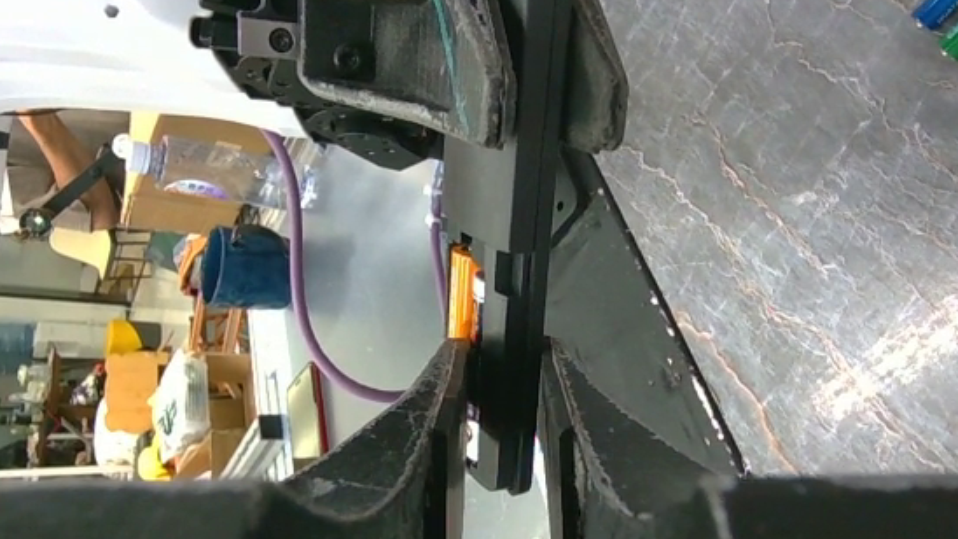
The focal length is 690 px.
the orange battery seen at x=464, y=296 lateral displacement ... Left by 8 mm.
